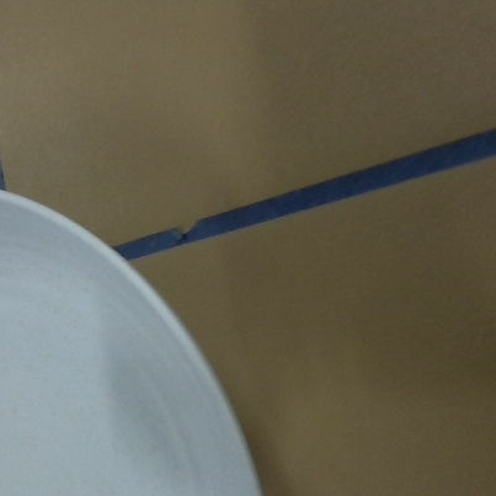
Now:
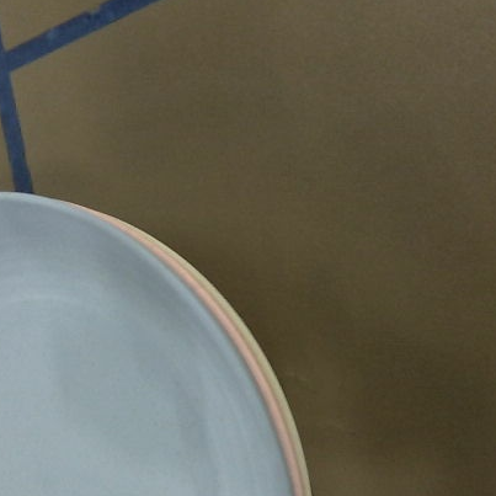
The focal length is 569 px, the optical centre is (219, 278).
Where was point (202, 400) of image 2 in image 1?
out of view
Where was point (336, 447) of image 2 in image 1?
out of view
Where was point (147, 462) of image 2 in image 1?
out of view
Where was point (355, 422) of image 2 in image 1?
out of view
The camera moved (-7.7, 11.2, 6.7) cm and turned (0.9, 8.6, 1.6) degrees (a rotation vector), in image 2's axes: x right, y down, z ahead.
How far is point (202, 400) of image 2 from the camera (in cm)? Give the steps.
Same point in image 1: out of view, so can't triangulate
Estimated depth ≈ 20.5 cm
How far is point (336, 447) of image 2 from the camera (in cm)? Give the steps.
Same point in image 1: out of view, so can't triangulate
Estimated depth ≈ 20.7 cm
